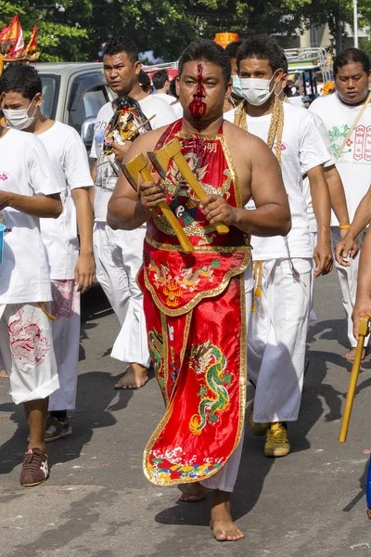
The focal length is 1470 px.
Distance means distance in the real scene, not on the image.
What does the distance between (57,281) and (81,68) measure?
5249 millimetres

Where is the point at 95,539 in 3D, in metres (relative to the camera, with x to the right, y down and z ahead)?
(-0.39, 1.13, 6.37)

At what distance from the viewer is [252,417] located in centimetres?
821

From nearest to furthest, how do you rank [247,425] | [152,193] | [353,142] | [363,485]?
1. [152,193]
2. [363,485]
3. [247,425]
4. [353,142]

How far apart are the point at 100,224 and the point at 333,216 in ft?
5.78

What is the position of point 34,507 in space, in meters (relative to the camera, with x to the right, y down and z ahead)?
(-0.72, 1.09, 6.96)

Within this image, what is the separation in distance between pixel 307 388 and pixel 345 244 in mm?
2678

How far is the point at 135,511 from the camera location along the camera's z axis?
22.4ft

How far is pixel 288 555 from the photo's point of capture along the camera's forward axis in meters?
5.99

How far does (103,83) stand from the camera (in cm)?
1381

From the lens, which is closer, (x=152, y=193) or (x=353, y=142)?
(x=152, y=193)

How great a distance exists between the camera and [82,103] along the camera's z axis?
43.2ft

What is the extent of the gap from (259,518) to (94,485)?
1.09 metres

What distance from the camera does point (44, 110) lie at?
41.8ft

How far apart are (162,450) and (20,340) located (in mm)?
1418

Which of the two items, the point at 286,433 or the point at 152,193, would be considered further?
the point at 286,433

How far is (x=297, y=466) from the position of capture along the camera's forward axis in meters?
7.66

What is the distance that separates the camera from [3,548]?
6286 millimetres

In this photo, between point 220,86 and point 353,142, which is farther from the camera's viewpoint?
point 353,142

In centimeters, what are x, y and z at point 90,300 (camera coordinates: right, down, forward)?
(-96, 22, 1483)

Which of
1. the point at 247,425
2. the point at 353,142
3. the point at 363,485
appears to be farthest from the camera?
the point at 353,142

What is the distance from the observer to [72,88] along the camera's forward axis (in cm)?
1303

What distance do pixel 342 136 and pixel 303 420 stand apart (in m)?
2.89
